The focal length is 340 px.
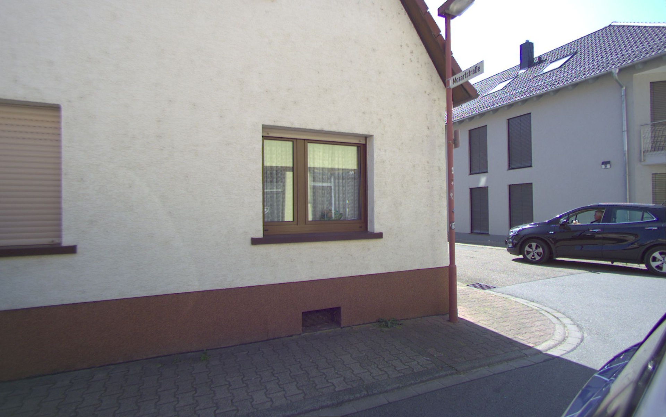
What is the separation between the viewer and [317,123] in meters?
4.44

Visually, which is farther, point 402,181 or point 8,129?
point 402,181

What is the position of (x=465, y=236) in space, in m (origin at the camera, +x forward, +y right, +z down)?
(17.75, 7.07, 1.57)

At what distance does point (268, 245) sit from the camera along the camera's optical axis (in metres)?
4.11

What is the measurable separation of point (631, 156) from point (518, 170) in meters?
4.13

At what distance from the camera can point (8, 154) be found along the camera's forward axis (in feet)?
10.8

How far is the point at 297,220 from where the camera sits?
4.52 m

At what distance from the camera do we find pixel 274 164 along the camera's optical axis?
466 centimetres

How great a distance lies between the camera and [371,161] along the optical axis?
488cm

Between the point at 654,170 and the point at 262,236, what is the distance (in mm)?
13227

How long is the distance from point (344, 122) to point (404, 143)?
1.00 meters

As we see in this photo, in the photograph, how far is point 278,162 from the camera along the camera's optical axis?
4.68m

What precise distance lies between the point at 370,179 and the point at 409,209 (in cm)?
72

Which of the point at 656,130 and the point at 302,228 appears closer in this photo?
the point at 302,228

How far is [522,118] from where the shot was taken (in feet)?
48.5

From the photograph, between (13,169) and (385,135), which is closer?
(13,169)

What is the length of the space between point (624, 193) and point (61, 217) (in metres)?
14.9

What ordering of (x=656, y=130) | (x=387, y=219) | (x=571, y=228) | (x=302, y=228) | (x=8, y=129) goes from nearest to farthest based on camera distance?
(x=8, y=129) < (x=302, y=228) < (x=387, y=219) < (x=571, y=228) < (x=656, y=130)

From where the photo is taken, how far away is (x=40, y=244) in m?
3.33

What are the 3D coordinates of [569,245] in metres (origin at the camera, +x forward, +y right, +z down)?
(8.90, 6.21, 1.01)

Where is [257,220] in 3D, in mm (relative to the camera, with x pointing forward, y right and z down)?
(4087, -839, 179)

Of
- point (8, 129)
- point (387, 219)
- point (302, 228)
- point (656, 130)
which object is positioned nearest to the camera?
point (8, 129)

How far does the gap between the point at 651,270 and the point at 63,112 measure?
38.1ft
